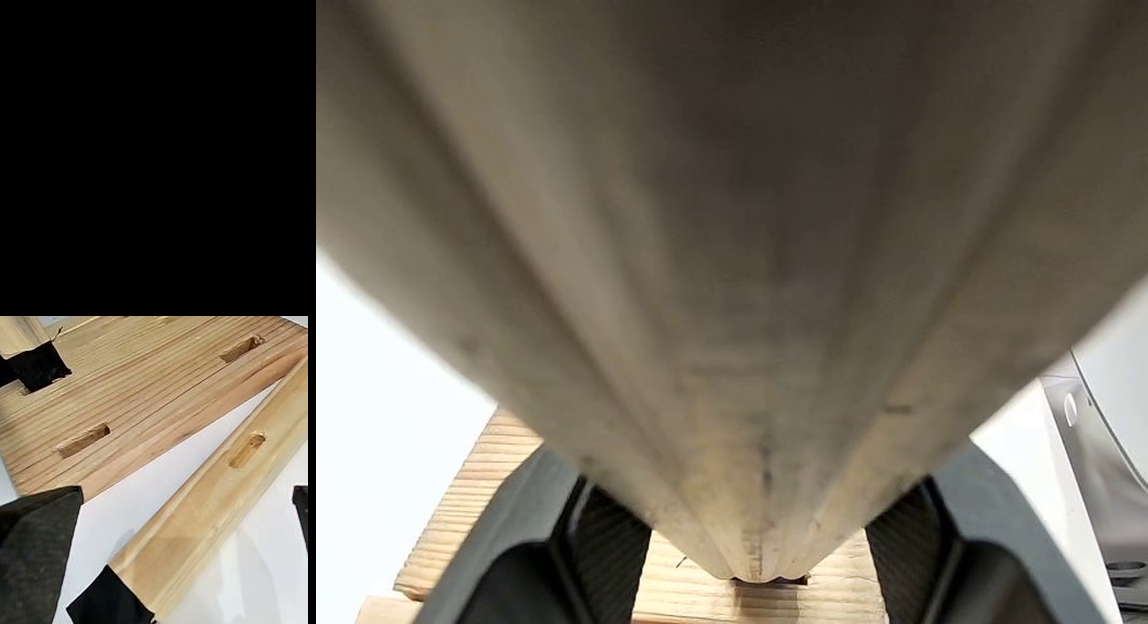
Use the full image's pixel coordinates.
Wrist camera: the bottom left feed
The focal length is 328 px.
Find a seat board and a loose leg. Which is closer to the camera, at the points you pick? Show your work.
Seat board: pixel (152, 379), depth: about 23.5 cm
Loose leg: pixel (229, 488), depth: about 17.6 cm
Compare the depths: 17.6 < 23.5
Closer: loose leg
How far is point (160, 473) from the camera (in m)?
0.206
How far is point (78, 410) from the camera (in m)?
0.225
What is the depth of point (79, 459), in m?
0.201
